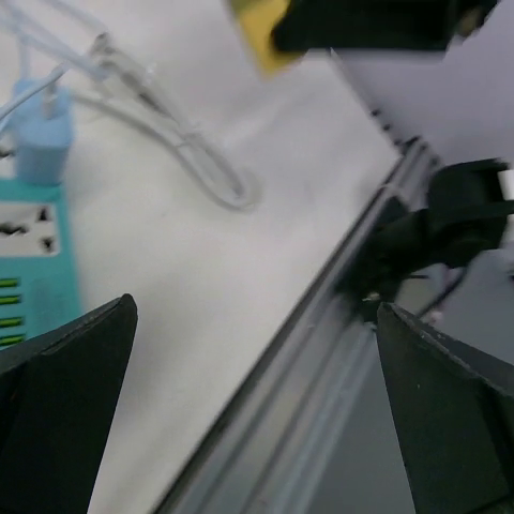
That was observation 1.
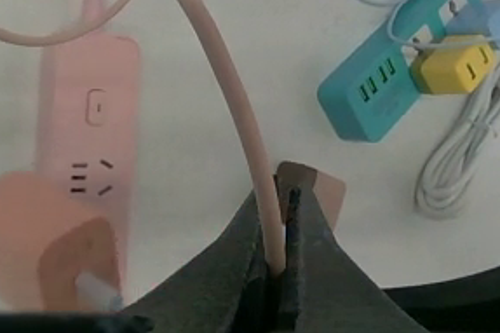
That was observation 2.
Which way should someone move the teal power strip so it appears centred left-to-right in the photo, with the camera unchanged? left
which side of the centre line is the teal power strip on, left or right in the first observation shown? left
